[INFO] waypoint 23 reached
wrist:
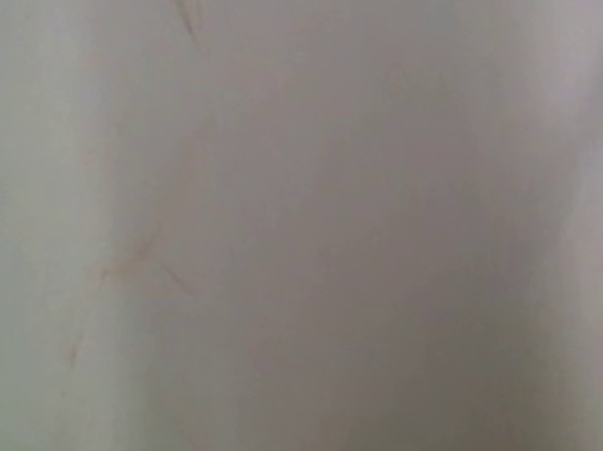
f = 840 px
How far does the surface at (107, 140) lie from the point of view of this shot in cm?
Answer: 14.5
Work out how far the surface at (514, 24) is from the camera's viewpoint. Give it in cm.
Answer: 11.0
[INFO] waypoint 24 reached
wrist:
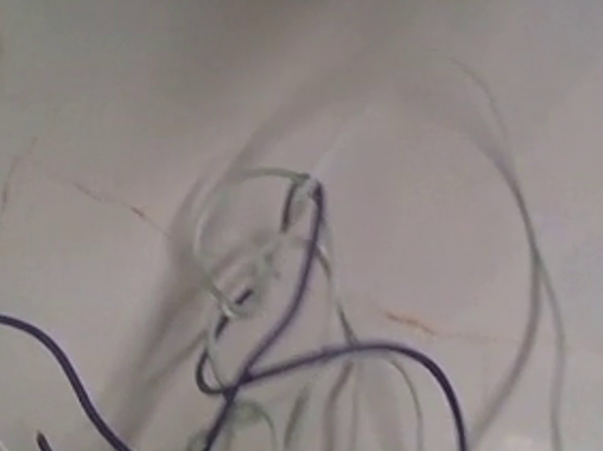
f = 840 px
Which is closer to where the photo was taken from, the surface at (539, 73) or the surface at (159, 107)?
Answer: surface at (159, 107)
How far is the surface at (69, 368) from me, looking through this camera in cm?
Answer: 19.8
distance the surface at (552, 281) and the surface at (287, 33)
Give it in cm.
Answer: 10.8
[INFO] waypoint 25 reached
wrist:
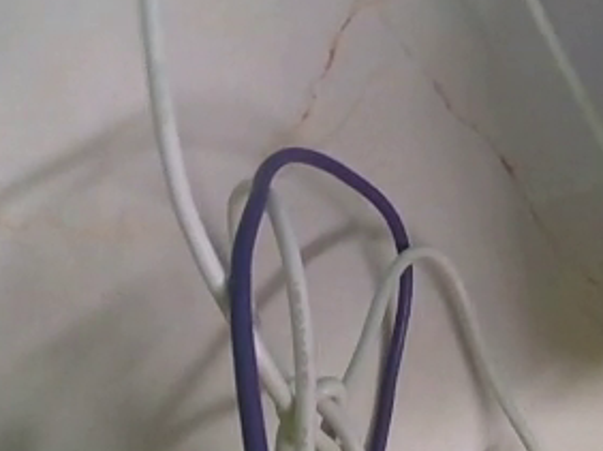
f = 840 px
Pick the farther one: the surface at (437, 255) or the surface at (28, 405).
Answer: surface at (437, 255)
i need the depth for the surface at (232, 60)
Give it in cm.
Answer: 12.0
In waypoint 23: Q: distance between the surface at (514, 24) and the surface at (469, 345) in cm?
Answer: 4.3
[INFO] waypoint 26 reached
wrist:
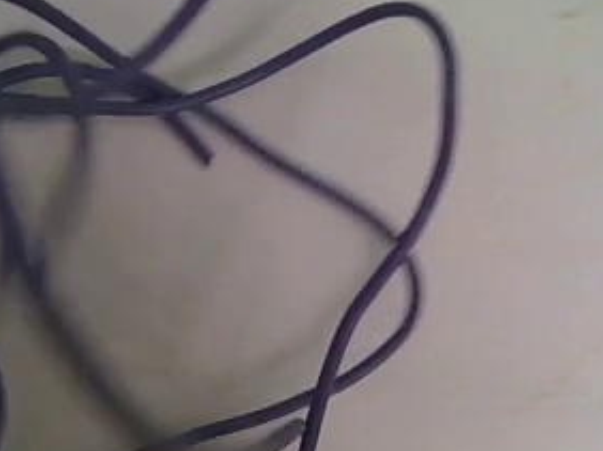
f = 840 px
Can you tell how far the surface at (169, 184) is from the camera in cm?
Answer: 10.7
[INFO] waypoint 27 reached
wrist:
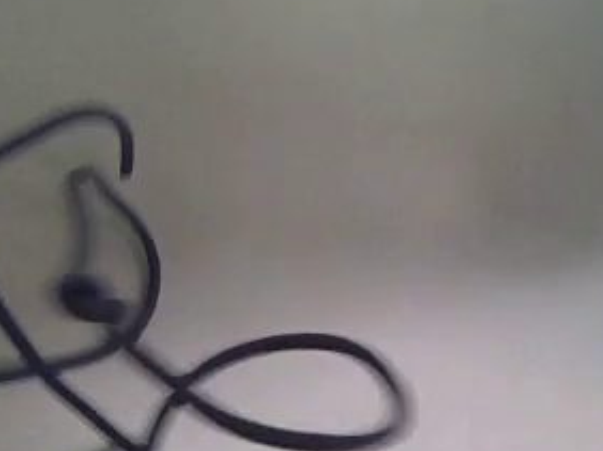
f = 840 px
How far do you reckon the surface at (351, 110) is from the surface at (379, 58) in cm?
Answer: 1.3
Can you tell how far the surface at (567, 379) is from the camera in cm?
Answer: 21.6
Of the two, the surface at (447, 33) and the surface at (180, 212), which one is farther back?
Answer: surface at (447, 33)
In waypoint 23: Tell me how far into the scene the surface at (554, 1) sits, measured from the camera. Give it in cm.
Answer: 10.8
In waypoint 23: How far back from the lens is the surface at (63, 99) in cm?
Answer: 15.0
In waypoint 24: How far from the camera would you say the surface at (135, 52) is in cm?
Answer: 24.5
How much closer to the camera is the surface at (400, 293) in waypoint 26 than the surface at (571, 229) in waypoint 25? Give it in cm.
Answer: 2.2
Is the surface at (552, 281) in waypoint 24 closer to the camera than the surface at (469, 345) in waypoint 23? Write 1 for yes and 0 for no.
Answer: 0
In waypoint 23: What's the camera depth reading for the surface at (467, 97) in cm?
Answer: 11.4
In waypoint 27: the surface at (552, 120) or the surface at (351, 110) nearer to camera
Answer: surface at (351, 110)
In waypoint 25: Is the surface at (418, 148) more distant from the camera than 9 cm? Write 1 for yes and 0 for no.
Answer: 1
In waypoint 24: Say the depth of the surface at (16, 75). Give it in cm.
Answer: 23.2
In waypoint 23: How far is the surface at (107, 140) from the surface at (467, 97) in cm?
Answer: 6.4
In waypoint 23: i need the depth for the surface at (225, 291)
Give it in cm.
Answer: 13.5
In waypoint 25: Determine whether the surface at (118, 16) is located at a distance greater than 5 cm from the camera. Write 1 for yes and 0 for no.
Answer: 1
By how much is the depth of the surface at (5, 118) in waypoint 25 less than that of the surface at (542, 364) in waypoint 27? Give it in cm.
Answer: 10.4
